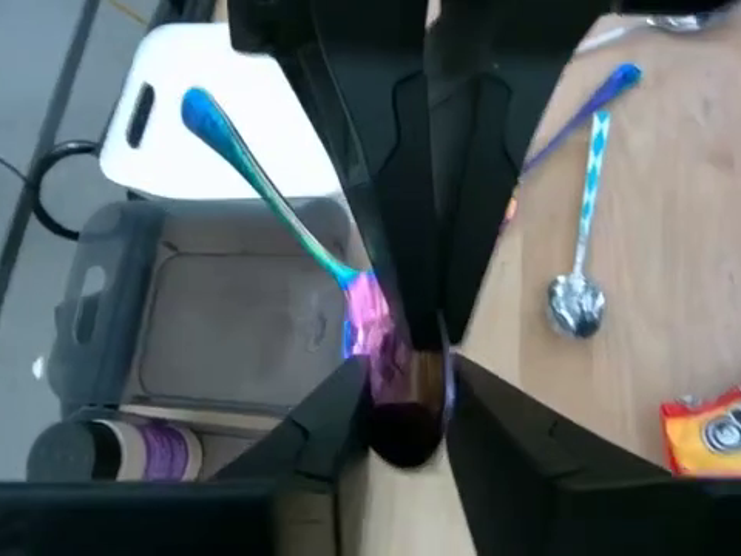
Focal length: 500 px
The lateral offset of the shiny spoon at x=575, y=295 from the gripper fingertips is 135 millimeters right.
The off-center distance of the iridescent utensil at x=409, y=376 from the gripper centerline is 1 millimeter right.
The approach depth from the fingertips to the shiny spoon at x=575, y=295 is about 210 millimeters.
